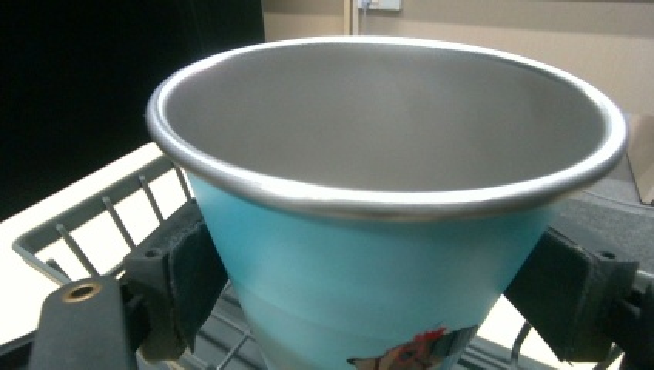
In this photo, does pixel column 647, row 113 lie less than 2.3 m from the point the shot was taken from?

yes

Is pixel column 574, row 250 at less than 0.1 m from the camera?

yes

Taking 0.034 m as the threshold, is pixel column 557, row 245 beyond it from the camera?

yes

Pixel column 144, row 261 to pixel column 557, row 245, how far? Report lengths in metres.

0.084

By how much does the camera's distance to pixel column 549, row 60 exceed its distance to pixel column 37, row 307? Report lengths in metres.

0.887

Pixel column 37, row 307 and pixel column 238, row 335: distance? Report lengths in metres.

0.157

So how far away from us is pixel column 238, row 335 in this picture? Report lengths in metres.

0.181

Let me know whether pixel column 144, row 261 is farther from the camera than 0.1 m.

no

